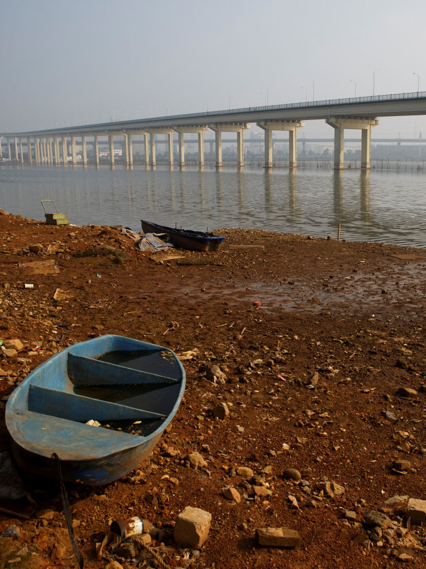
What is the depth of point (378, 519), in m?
5.285
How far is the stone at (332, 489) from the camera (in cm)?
584.8
